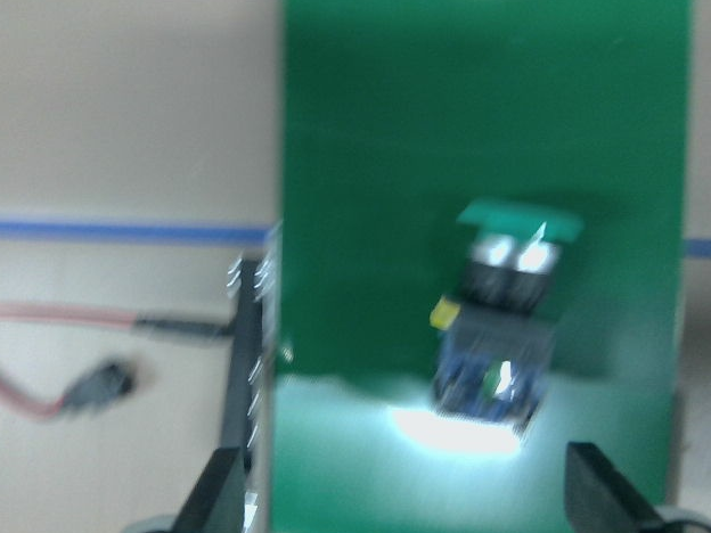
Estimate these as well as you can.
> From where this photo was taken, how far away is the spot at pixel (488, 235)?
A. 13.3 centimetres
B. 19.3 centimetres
B.
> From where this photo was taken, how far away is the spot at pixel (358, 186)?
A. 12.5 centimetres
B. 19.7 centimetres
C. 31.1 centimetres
B.
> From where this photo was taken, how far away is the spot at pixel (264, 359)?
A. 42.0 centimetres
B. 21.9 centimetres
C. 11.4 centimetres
B.
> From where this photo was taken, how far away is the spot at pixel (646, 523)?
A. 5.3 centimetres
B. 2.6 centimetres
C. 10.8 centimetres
C.
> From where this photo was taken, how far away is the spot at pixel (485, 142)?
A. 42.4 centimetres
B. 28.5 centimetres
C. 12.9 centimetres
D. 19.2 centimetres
D.
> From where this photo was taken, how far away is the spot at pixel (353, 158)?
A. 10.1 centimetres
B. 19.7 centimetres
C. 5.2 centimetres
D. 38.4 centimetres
B.
